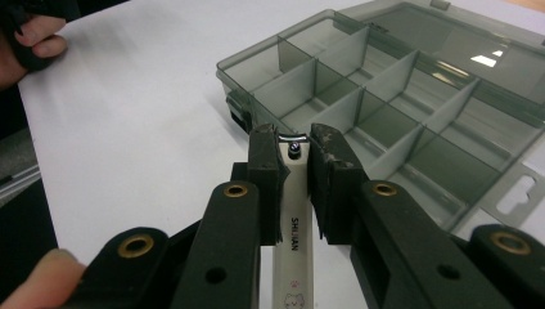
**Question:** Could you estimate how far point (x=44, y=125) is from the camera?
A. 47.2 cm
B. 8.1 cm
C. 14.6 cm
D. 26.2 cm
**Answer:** D

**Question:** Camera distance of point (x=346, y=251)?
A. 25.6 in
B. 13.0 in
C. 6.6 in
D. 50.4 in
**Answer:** C

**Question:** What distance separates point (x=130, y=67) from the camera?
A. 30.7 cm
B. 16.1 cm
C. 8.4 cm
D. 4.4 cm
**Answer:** A

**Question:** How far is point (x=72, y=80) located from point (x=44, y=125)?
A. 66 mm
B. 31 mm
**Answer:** A

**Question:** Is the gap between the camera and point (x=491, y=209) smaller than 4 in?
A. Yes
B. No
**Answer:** B

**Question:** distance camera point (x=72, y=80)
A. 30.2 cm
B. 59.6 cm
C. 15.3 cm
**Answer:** A

